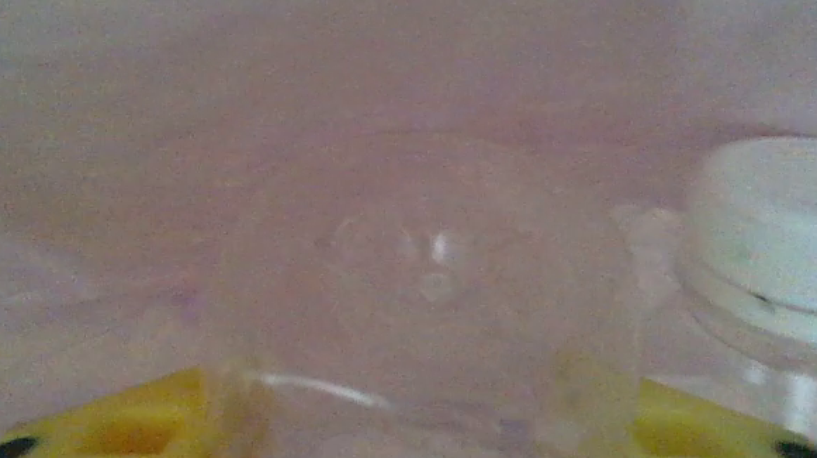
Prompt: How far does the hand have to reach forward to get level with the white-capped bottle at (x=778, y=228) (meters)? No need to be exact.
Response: 0.09m.

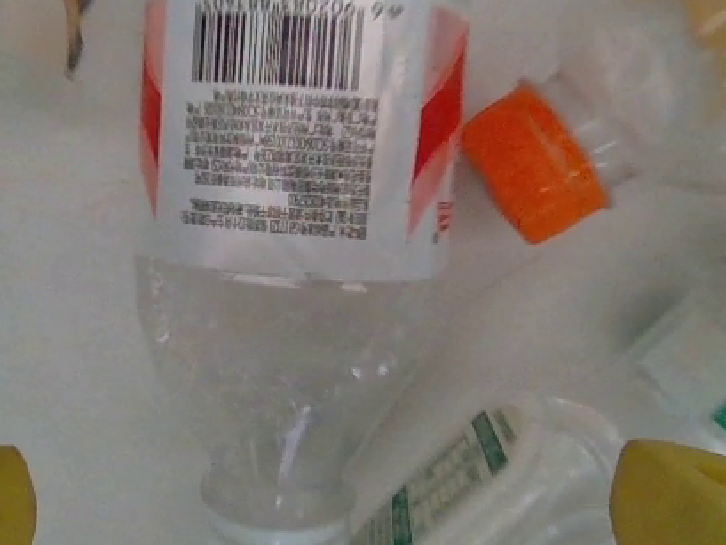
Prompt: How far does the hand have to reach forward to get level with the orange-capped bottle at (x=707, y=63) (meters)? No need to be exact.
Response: 0.05m.

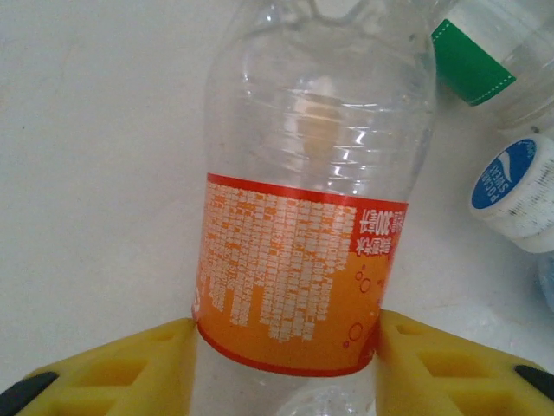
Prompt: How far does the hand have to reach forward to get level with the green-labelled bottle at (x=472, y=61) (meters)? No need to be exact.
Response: 0.05m.

